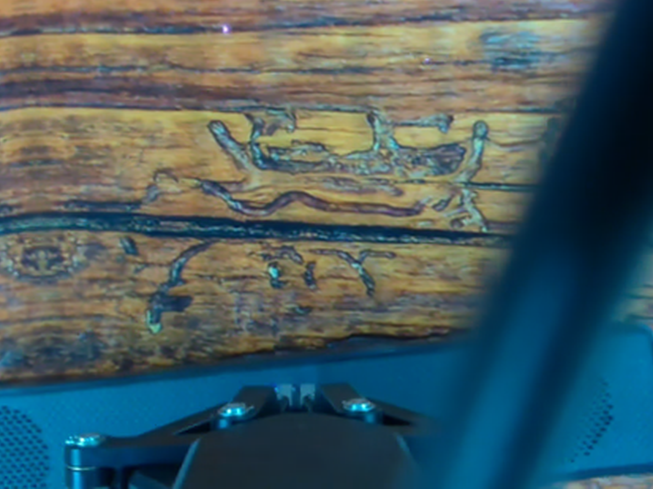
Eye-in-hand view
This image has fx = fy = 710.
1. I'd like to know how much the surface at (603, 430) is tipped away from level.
6°
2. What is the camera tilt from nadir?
3°
